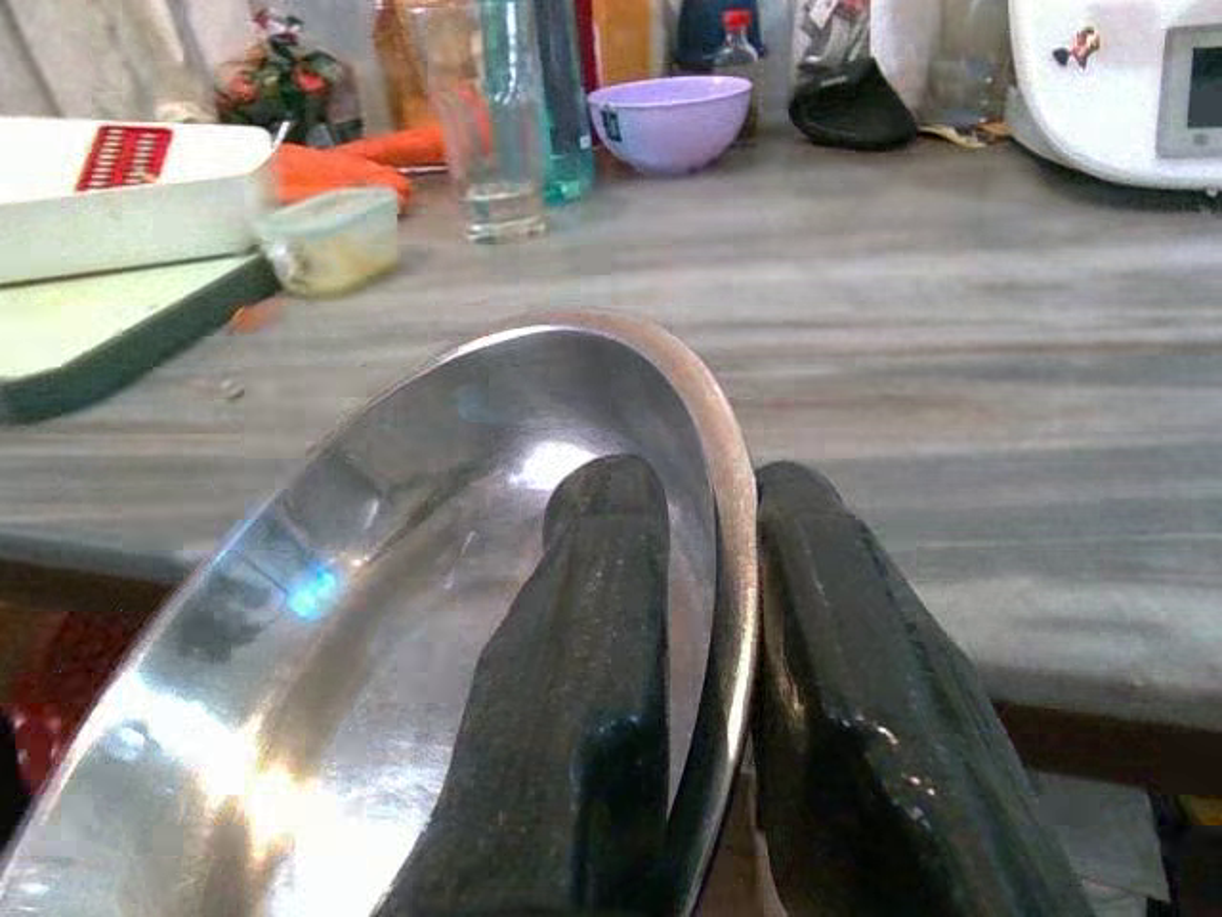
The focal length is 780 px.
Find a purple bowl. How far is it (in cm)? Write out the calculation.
Location: (669, 125)
Edge pixels: (596, 126), (739, 126)
Apparent size = 739 - 596 = 143 px
True size: about 11.6 cm
Distance = focal length * true size / apparent size = 780 * 11.6 / 143 = 63.3 cm
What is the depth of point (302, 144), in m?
0.762
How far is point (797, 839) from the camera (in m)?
0.067
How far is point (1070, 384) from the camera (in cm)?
30.1
